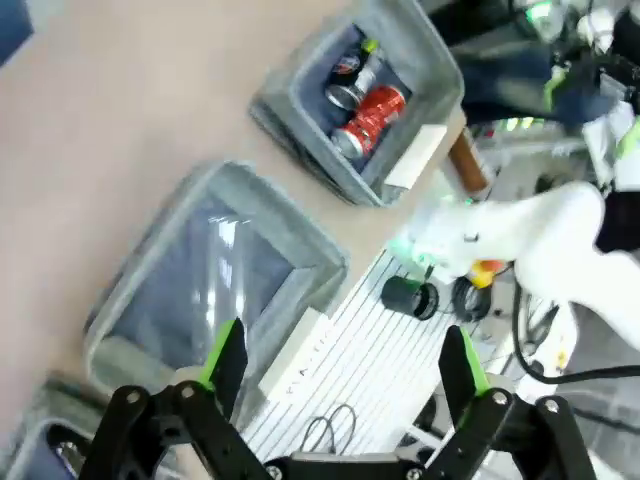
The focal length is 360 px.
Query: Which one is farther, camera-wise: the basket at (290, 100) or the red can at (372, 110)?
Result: red can
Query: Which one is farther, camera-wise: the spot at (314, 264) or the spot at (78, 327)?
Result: spot at (314, 264)
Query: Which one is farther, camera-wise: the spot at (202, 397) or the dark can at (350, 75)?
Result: dark can at (350, 75)
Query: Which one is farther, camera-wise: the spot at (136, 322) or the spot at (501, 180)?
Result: spot at (501, 180)
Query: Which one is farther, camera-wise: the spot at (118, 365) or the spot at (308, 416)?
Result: spot at (308, 416)
